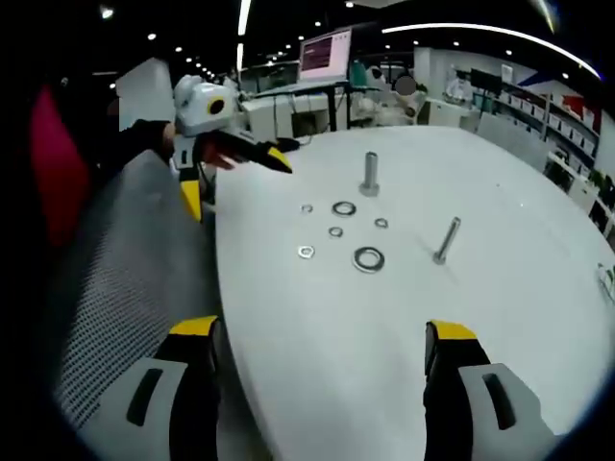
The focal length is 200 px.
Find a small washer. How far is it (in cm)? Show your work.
Position in the image: (342, 208)
Edges: (332, 208), (356, 208)
Size in the image = 356 - 332 = 24 px
True size: about 3.5 cm
Distance = focal length * true size / size in the image = 200 * 3.5 / 24 = 29.2 cm
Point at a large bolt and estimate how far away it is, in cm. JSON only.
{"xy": [370, 187], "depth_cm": 30.8}
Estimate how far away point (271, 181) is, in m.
0.377
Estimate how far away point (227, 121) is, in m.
0.238
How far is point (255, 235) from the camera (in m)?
0.265
